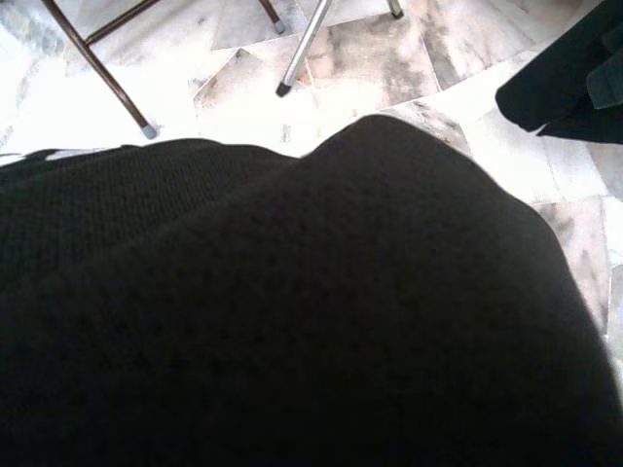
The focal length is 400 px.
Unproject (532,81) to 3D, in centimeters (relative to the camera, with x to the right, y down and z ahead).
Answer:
(37.6, -25.5, 67.5)

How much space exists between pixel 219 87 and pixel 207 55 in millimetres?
110

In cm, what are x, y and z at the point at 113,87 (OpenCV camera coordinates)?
(-44.6, -31.6, 86.7)

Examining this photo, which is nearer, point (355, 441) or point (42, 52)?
point (355, 441)

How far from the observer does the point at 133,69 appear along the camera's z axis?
100.2 centimetres

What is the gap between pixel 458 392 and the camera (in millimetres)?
80

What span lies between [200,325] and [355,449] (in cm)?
3.7

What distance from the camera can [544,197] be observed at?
954 millimetres

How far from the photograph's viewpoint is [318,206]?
0.07 metres

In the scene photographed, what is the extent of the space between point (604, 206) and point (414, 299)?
1110 mm

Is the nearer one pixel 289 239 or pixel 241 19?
pixel 289 239

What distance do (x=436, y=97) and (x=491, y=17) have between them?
37.9 centimetres

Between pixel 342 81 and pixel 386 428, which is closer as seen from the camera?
pixel 386 428

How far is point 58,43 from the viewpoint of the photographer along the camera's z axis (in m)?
1.03

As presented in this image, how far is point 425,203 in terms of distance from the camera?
0.08 meters

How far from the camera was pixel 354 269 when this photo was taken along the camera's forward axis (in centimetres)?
9.2

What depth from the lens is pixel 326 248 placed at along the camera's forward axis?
0.222ft

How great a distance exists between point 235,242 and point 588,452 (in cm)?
8.0

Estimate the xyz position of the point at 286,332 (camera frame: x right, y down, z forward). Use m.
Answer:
(-0.006, 0.021, 0.081)

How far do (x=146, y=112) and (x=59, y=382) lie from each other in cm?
100.9

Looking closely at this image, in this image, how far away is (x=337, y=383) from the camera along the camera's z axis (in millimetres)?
78
